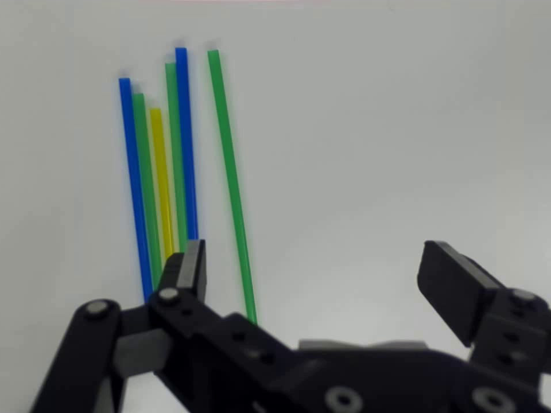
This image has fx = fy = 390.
Point x=86, y=23 to the yellow straw @ x=160, y=167, how far? No need to be exact. Tell me briefly.
Answer: Roughly 11 cm in a straight line.
Kindly provide the distance between point x=348, y=299 and point x=367, y=55. No need to be exact. Tell me briefly.
Answer: My estimate is 19 cm.
I need the depth offset of point x=348, y=299 relative to point x=46, y=98, please. No need to be exact. Tell me briefly.
Answer: Close to 7 cm.
Give me the depth of point x=165, y=258. No need to be exact. Tell me briefly.
Answer: 31 cm, roughly.
